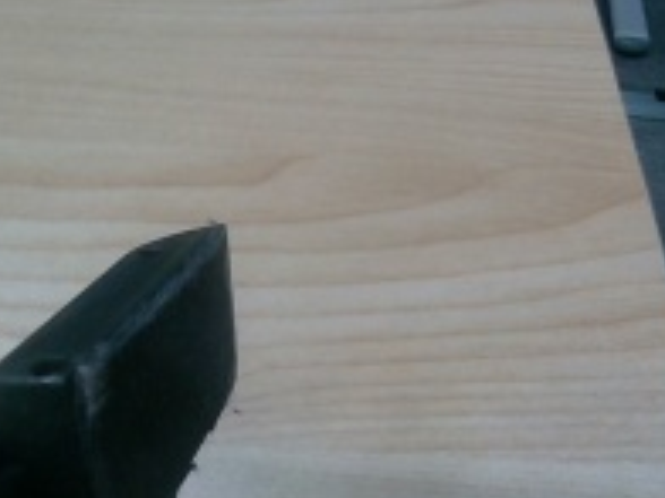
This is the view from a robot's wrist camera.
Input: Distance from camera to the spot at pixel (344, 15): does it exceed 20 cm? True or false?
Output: true
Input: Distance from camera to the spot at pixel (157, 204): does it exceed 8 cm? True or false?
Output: true
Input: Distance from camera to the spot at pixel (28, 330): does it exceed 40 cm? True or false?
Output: false
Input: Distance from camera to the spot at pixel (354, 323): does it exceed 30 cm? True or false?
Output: false
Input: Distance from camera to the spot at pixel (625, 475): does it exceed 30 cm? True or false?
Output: false
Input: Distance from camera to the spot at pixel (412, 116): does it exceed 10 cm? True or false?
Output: true
